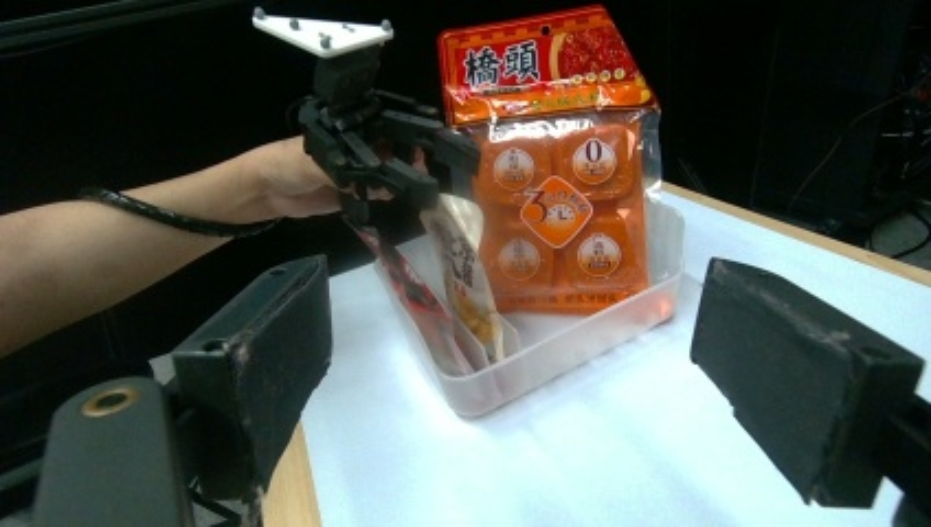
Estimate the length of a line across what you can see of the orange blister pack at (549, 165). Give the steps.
True size ≈ 16.2 cm
Edges: (470, 179), (658, 148)
Apparent size = √((658 − 470)² + (179 − 148)²) = 191 px
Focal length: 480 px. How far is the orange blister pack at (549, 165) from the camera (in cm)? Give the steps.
Distance from the camera = focal length × true size ÷ apparent size = 480 × 16.2 ÷ 191 = 40.7 cm
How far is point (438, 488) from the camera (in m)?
0.31
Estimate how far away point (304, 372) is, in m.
0.08
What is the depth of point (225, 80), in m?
1.00
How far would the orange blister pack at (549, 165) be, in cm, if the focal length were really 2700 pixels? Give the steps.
Distance from the camera = focal length × true size ÷ apparent size = 2700 × 16.2 ÷ 191 = 229.0 cm
